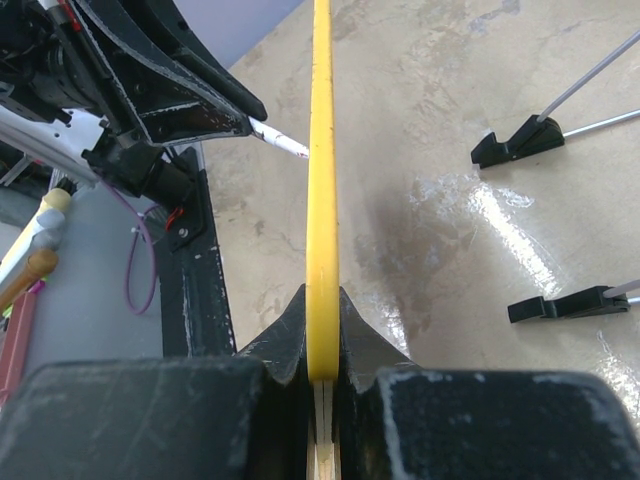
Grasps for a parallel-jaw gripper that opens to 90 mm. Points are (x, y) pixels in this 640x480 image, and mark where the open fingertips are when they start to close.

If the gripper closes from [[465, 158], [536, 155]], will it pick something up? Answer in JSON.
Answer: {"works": false, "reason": "slips"}

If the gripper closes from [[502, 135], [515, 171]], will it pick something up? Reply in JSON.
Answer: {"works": true}

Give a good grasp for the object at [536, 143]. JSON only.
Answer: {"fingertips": [[507, 122], [530, 170]]}

